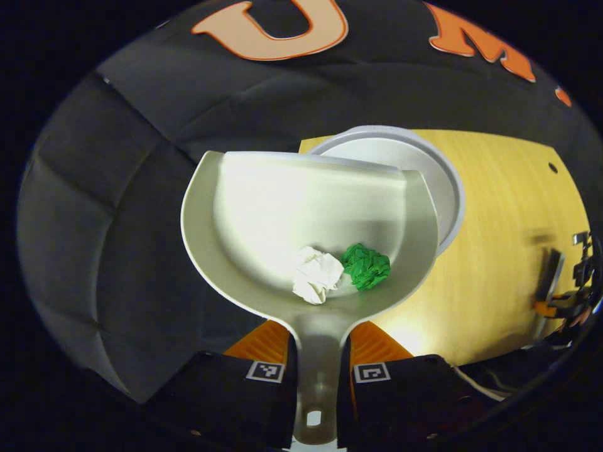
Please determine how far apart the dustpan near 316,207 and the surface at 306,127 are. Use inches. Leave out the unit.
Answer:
15.7
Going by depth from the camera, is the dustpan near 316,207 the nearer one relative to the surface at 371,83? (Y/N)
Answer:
Y.
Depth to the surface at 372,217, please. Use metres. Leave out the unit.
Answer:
0.165
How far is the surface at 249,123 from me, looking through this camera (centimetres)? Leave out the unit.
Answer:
44.1
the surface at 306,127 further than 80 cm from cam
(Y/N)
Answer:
N.
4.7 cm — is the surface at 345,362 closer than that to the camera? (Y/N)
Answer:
N.
